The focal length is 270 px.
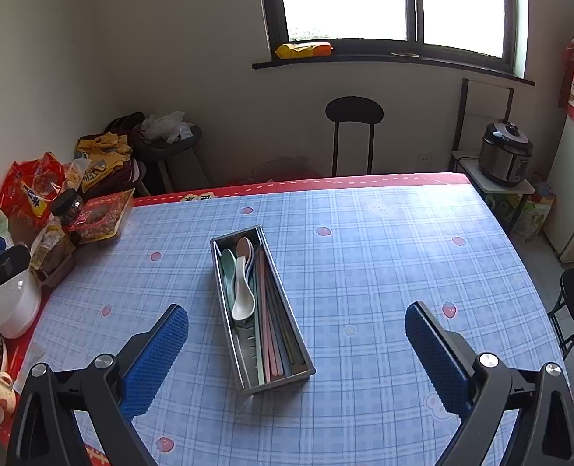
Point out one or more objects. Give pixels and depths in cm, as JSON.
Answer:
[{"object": "chopsticks", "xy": [272, 330], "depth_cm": 37.6}, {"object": "rice cooker", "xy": [506, 152], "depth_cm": 87.1}, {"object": "white spoon", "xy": [244, 303], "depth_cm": 39.2}, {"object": "tray", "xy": [228, 330], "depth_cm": 34.5}]

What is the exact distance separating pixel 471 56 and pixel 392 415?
5.422 ft

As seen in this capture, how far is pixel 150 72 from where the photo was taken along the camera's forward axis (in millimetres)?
1044

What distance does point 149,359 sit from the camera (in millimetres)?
83

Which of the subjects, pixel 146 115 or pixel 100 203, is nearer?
pixel 100 203

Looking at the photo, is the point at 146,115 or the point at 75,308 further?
the point at 146,115

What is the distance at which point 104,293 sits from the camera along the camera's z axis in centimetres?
46.6

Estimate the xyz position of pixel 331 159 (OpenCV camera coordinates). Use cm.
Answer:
(23.2, -38.4, 136.2)

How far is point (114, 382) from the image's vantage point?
0.211ft

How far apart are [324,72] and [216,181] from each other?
817 mm

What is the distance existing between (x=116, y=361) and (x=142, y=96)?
1469 millimetres

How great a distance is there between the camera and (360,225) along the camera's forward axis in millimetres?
513

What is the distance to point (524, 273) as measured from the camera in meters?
0.356

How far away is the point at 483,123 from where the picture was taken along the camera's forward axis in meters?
1.122

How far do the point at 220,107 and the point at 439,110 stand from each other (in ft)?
3.635

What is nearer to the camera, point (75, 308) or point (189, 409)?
point (189, 409)

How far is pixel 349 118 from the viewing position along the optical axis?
3.457 feet

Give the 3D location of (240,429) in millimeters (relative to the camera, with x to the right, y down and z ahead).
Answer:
(-63, 255, 277)
